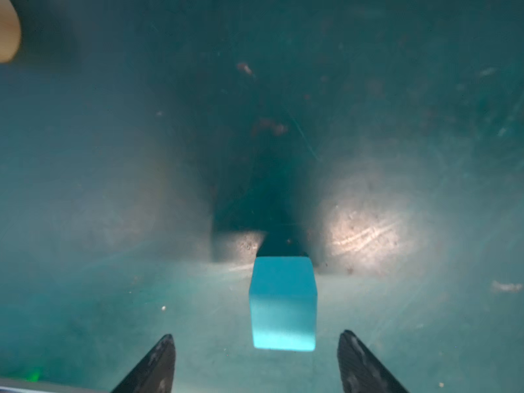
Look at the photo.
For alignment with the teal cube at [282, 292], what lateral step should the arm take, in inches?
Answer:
right 0.5 inches
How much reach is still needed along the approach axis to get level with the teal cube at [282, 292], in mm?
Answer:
9 millimeters
